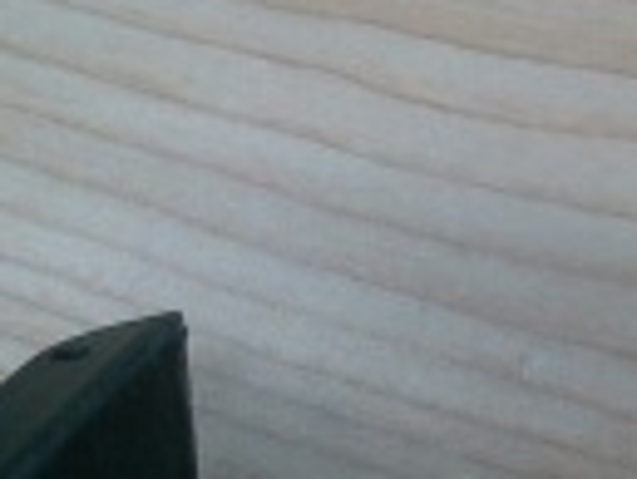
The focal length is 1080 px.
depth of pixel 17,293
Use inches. 4.8 in
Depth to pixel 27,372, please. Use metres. 0.082 m
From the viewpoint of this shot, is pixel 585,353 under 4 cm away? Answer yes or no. No
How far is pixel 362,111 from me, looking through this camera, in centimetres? 12.8 cm
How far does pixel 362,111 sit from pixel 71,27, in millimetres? 39 mm
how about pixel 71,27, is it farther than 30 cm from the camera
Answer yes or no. No
